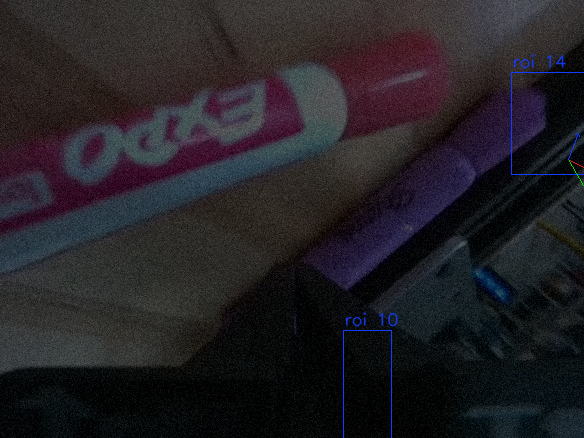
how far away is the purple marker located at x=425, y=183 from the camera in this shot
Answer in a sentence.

It's 115 mm away.

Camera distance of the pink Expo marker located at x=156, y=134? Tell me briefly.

Roughly 57 mm.

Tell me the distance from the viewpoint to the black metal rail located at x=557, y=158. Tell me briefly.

134 mm, roughly.

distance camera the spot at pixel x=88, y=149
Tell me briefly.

54 mm.

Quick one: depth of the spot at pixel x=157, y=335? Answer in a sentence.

The spot at pixel x=157, y=335 sits about 111 mm away.

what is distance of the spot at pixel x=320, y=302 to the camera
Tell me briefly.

Somewhere near 82 mm.

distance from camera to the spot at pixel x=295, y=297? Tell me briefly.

Maybe 90 mm.

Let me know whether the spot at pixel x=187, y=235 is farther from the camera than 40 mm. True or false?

true

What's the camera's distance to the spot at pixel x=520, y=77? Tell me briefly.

Roughly 119 mm.

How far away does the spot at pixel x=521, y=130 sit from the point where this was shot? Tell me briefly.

Looks like 114 mm.

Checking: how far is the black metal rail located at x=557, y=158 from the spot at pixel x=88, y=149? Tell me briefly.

Roughly 140 mm.

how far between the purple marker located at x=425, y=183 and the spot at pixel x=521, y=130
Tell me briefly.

Approximately 29 mm.

